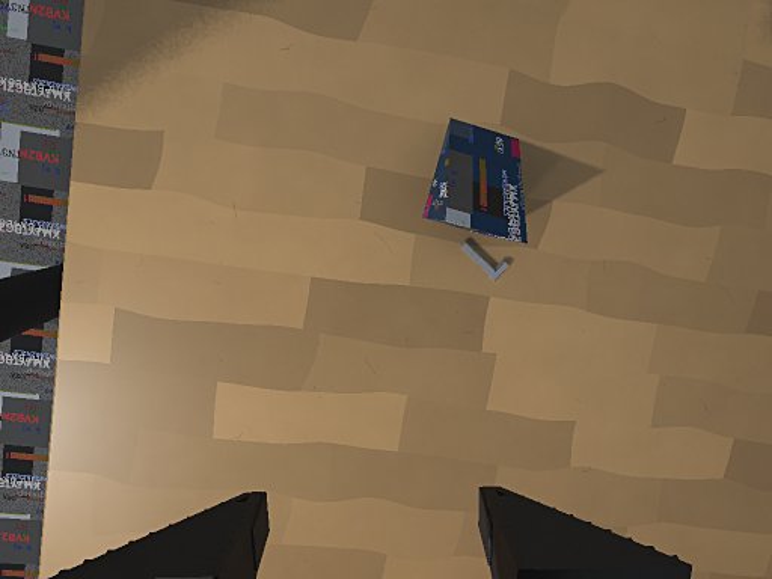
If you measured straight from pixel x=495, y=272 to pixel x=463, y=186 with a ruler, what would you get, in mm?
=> 91
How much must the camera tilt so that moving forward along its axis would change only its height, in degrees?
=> 11
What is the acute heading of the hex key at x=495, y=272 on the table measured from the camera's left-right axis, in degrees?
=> 43
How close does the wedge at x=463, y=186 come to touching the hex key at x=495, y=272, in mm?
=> 8
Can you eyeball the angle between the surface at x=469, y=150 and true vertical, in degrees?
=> 44
